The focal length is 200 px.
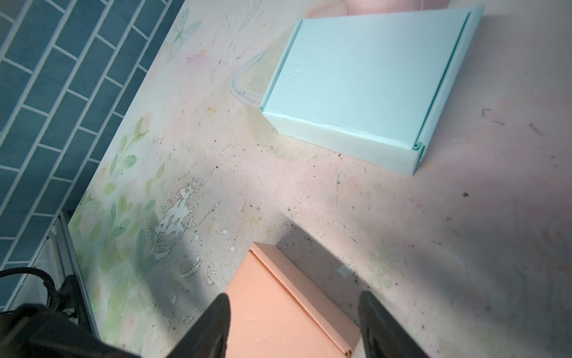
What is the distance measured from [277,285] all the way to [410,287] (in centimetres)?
10.1

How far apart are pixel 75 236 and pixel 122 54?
40.2 cm

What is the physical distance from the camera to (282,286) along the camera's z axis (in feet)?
0.508

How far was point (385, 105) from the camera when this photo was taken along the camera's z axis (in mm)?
151

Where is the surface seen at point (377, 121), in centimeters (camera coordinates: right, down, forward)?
(6.4, -4.6, 15.1)

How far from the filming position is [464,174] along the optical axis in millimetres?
153

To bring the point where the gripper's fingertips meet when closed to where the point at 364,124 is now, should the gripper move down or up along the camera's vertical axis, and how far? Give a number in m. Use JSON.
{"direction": "up", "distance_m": 0.096}

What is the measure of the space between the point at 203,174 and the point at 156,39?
0.454 m

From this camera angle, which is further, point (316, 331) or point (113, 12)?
point (113, 12)

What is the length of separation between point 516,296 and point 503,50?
0.173 m

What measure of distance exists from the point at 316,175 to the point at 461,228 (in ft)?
0.402

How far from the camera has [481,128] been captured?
0.155 metres

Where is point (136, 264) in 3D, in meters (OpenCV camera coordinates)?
(-0.241, 0.112, 0.314)

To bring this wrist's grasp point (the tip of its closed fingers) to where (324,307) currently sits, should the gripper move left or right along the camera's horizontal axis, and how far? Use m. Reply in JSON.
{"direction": "right", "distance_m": 0.026}

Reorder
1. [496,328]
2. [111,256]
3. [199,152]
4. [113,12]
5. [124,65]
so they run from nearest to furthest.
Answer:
[496,328]
[199,152]
[111,256]
[113,12]
[124,65]

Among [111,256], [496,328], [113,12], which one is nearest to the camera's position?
[496,328]

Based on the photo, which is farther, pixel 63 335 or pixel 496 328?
pixel 63 335

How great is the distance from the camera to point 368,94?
0.159 m

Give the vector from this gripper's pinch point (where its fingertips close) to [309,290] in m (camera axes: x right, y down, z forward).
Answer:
(0.016, 0.028, 0.071)

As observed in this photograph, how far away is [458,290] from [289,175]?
0.542ft

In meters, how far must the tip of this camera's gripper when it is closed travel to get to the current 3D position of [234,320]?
0.100

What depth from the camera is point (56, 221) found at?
0.506 metres

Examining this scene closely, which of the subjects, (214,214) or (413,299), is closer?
(413,299)

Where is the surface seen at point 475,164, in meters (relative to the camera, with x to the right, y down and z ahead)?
(0.139, -0.016, 0.152)

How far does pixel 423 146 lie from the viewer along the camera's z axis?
136 mm

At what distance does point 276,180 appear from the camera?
230 mm

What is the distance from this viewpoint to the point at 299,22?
0.211 m
